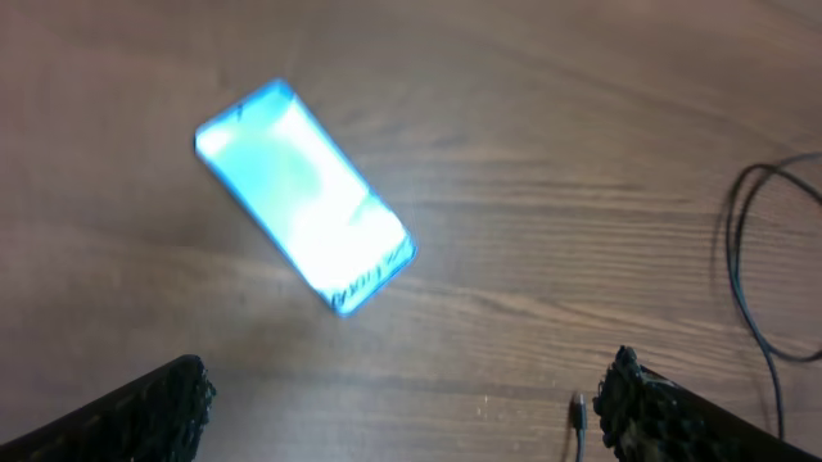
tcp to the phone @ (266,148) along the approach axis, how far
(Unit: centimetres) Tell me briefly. Approx. 20.9 cm.
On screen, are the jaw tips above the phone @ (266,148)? No.
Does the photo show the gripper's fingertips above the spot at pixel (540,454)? Yes.
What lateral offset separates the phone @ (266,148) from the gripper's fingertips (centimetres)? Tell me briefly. About 9.9 cm left, I think.
